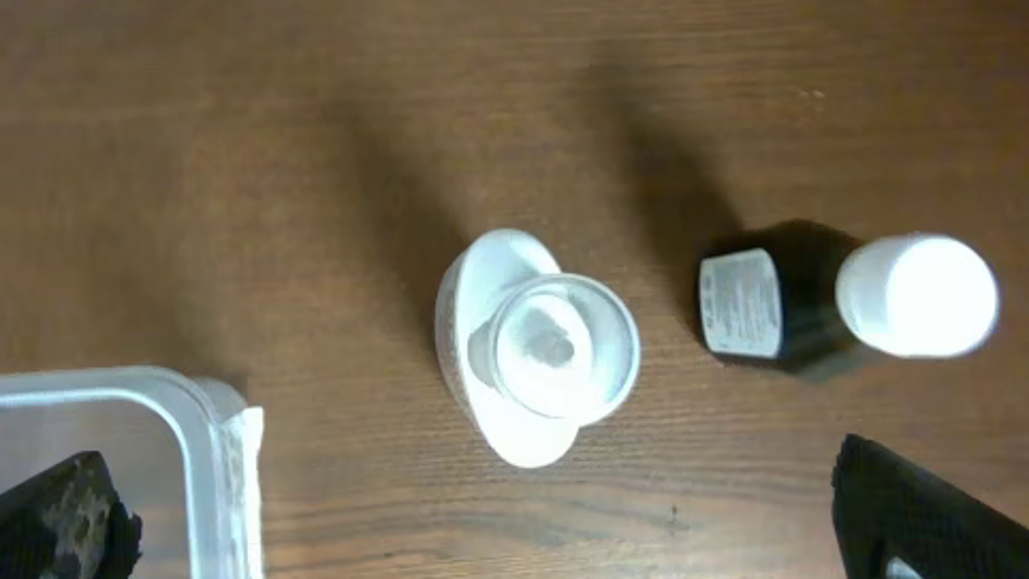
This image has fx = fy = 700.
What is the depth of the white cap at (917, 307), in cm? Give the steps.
Actual span ≈ 3.0 cm
Edge pixels: (917, 236), (917, 355)
Span in pixels = 355 - 236 = 119 px
Depth = focal length · actual span / span in pixels = 700 · 3.0 / 119 = 17.6 cm
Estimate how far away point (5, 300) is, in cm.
26.0
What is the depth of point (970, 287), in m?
0.171
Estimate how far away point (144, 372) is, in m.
0.168
